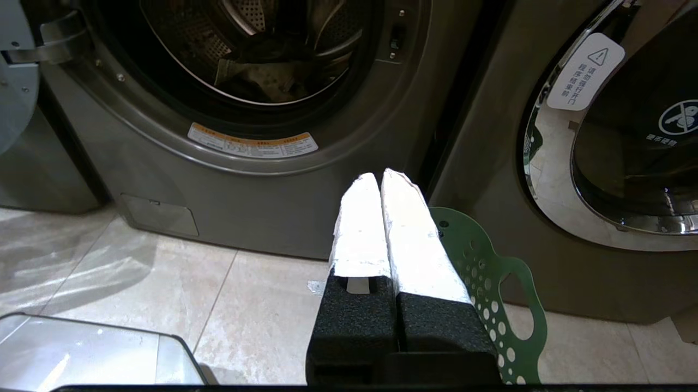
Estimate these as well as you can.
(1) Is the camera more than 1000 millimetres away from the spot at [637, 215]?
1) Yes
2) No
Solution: 2
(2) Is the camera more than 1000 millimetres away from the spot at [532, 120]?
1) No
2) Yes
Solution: 1
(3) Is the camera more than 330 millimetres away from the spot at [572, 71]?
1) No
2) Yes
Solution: 2
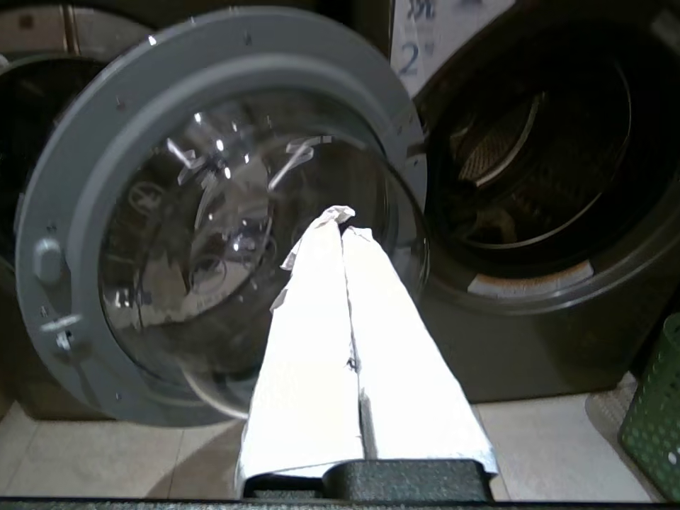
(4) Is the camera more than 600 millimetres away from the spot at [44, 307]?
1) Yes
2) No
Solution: 2
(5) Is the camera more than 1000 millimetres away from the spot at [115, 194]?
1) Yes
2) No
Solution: 2
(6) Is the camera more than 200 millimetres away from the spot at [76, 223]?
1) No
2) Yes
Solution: 2
